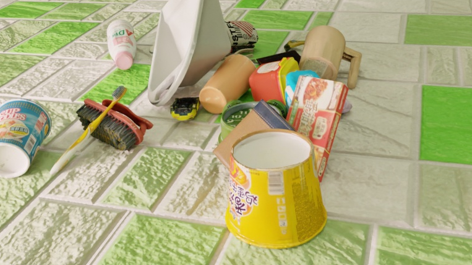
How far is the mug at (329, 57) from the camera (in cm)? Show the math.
Edge pixels: (303, 44), (359, 66)
True span ~ 12.2 cm
Span in the image = sqrt((359 - 303)**2 + (66 - 44)**2) = 60 px
Focal length ~ 570 px
Distance = focal length * true span / span in the image = 570 * 12.2 / 60 = 115.9 cm
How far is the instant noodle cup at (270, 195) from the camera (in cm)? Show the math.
Edge pixels: (276, 129), (276, 248)
True span ~ 15.9 cm
Span in the image = 248 - 129 = 119 px
Distance = focal length * true span / span in the image = 570 * 15.9 / 119 = 76.2 cm
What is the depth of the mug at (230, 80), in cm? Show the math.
Edge pixels: (248, 58), (207, 111)
True span ~ 13.0 cm
Span in the image = sqrt((248 - 207)**2 + (111 - 58)**2) = 67 px
Distance = focal length * true span / span in the image = 570 * 13.0 / 67 = 110.6 cm
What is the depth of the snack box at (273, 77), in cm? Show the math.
Edge pixels: (293, 57), (254, 100)
True span ~ 11.1 cm
Span in the image = sqrt((293 - 254)**2 + (100 - 57)**2) = 58 px
Distance = focal length * true span / span in the image = 570 * 11.1 / 58 = 109.1 cm
